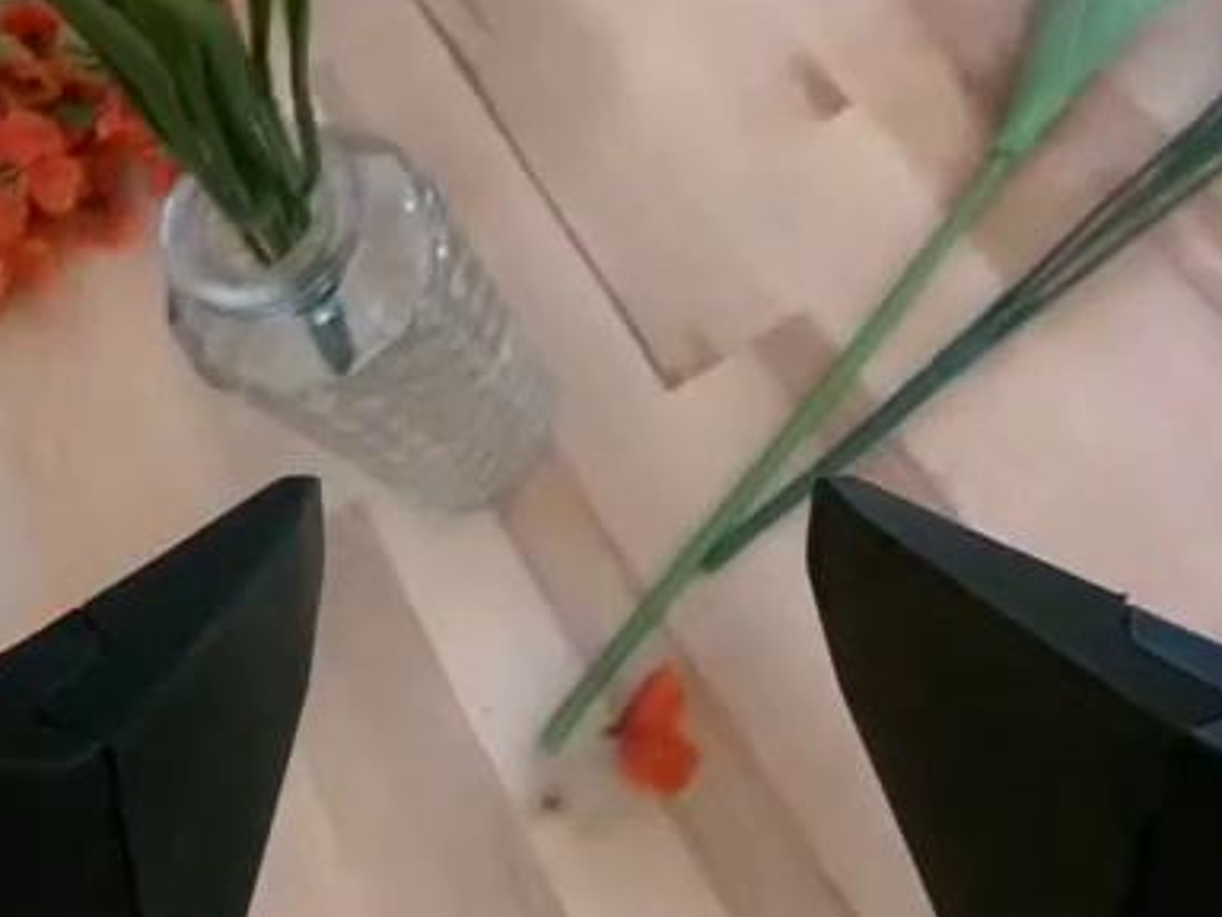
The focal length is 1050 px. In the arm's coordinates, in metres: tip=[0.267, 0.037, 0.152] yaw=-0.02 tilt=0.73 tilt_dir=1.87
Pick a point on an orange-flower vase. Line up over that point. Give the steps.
Orange-flower vase: pixel (354, 335)
Where the gripper would land: (715, 635)
Error right in the image ≈ -0.046 m
Error up in the image ≈ 0.040 m
Image right, in the arm's axes = (cos(yaw), sin(yaw)) = (cos(-0.02), sin(-0.02)) = (1.000, -0.020)
Image up, in the arm's axes = (-sin(yaw), cos(yaw)) = (0.020, 1.000)
Move = error right × image right + error up × image up = -0.046 × (1.000, -0.020) + 0.040 × (0.020, 1.000) = (-0.045, 0.041) m
New position = tip + move = (0.267, 0.037) + (-0.045, 0.041) = (0.222, 0.078) m
Distance to move = √((-0.045)² + 0.041²) = 0.061 m
Lined up to begin with (within 0.02 m)? 0.061 ≥ 0.02, so no
